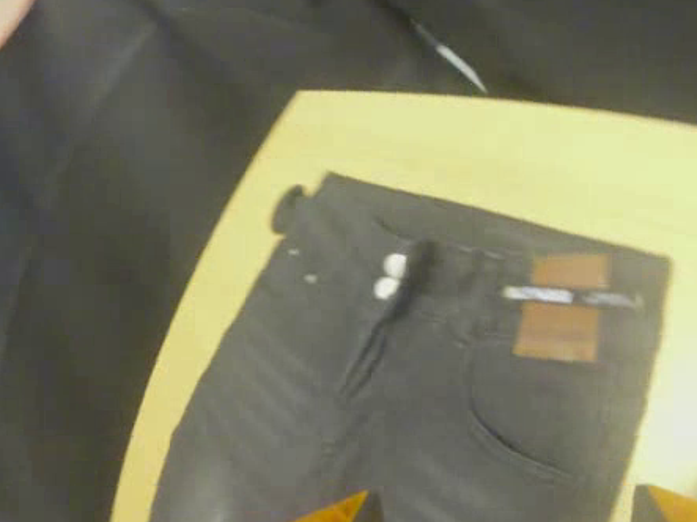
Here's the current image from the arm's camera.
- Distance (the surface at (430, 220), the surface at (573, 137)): 10.7 cm
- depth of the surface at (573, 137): 27.1 cm
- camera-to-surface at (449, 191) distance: 32.2 cm
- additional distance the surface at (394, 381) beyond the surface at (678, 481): 11.7 cm
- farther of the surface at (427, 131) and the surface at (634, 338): the surface at (427, 131)
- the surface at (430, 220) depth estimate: 31.4 cm
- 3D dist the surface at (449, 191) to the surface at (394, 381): 14.3 cm
